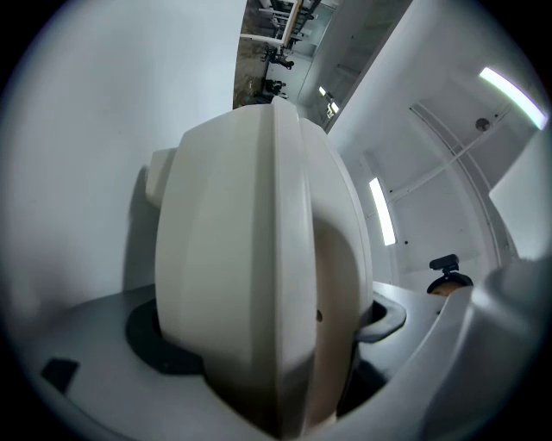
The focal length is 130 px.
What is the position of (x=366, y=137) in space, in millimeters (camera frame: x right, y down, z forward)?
(1999, -1756, 2265)

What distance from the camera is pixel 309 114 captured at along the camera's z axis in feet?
15.60

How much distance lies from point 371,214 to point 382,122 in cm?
195.8

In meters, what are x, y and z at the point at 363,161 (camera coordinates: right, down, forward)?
(2.123, -1.336, 2.653)

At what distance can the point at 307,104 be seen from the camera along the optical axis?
16.277 ft

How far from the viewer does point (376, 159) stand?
2.42 metres

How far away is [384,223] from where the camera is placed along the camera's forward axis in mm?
1630

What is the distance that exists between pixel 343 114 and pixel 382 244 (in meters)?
2.55

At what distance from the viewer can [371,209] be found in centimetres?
241.3

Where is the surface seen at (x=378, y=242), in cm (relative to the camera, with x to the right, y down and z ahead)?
(197.8, 49.5, 210.5)

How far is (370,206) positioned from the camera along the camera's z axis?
2457 millimetres

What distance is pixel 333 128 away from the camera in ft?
7.34

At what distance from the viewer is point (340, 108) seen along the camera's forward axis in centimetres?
192.9

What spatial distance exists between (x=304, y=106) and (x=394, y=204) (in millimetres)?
5869

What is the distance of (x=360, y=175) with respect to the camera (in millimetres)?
2842
